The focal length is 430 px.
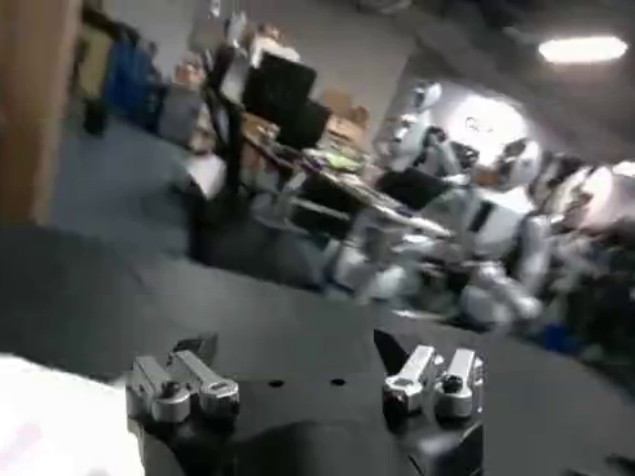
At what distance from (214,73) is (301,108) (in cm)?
117.4

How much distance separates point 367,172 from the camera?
91.65 inches

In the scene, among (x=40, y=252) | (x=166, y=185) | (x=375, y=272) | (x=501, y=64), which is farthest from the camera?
(x=501, y=64)

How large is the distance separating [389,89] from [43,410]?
7.851 meters

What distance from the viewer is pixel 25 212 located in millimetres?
900

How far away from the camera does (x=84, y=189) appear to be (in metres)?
3.027

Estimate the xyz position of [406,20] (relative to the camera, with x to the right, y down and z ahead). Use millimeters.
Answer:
(1465, -3624, 7236)

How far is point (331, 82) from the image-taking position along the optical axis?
7235 millimetres

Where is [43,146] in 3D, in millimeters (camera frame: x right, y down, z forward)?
(-575, -192, 842)

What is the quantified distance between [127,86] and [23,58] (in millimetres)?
5660

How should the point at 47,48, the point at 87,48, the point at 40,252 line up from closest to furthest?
the point at 40,252, the point at 47,48, the point at 87,48

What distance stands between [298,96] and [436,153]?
116.9 cm

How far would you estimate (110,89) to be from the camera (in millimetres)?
5889

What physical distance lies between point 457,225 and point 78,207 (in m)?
2.321

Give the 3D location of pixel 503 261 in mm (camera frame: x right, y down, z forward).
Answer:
(819, 106, 1972)

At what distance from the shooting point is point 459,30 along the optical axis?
7.094 m

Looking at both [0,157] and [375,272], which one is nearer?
[0,157]

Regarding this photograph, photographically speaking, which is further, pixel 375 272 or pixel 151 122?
pixel 151 122

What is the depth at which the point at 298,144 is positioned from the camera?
252.1 cm

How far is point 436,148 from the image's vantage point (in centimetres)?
298.2

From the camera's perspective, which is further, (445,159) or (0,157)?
(445,159)

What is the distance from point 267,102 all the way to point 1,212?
155.1 cm

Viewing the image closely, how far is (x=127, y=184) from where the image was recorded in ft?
11.623
